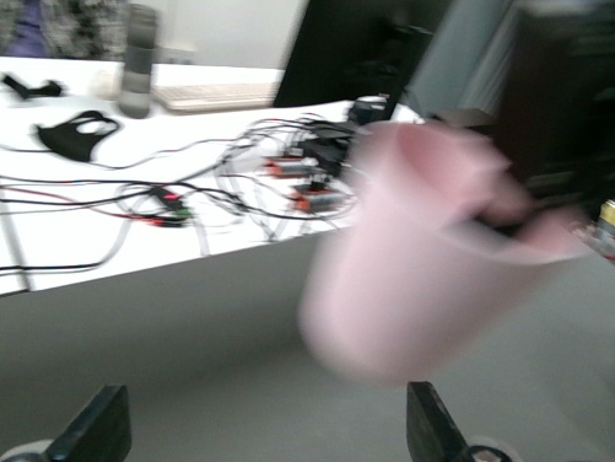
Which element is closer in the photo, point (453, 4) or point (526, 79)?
point (526, 79)

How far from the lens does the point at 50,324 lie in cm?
56.4

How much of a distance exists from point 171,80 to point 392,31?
0.542 m

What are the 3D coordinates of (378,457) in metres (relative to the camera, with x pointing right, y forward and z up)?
(0.085, 0.564, -0.270)

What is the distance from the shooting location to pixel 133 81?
95.2 cm

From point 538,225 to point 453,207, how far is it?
3.3cm

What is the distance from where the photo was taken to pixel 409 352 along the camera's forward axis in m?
0.192

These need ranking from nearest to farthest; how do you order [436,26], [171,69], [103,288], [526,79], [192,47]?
[526,79]
[103,288]
[436,26]
[171,69]
[192,47]

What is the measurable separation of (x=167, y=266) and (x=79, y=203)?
7.47 inches

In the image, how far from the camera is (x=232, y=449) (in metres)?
0.517

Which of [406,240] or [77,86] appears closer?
[406,240]

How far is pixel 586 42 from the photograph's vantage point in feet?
0.465

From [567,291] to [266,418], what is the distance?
73.1 centimetres

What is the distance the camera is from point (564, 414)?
2.340 feet

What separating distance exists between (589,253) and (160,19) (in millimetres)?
1107

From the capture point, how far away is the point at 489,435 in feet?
2.098

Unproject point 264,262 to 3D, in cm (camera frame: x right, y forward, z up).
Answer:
(-7.0, 76.8, -5.0)

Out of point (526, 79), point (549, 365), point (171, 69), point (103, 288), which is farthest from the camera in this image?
point (171, 69)

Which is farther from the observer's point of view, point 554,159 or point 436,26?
point 436,26

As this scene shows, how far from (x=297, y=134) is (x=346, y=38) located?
0.293 m

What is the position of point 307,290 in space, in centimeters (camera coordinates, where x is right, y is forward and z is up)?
(0.0, 74.7, -9.3)

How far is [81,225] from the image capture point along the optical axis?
71.0 centimetres

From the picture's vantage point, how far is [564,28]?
14.3cm
